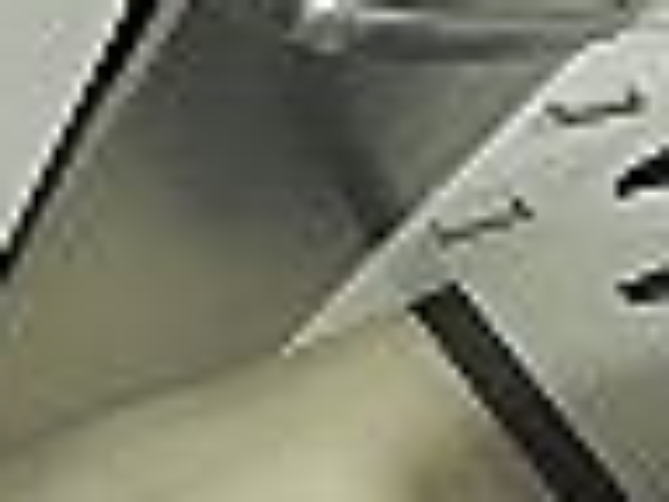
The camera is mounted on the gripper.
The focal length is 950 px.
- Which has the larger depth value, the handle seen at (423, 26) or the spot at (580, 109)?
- The spot at (580, 109) is the more distant one.
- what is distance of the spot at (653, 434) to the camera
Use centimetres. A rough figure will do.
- That's 159 cm.
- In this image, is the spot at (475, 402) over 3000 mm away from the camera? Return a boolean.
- False
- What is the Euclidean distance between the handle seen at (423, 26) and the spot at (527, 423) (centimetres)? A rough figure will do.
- Close to 124 cm.
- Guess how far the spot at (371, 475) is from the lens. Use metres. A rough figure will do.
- That's 1.50 m.
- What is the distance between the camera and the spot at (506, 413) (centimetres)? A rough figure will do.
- Somewhere near 175 cm.
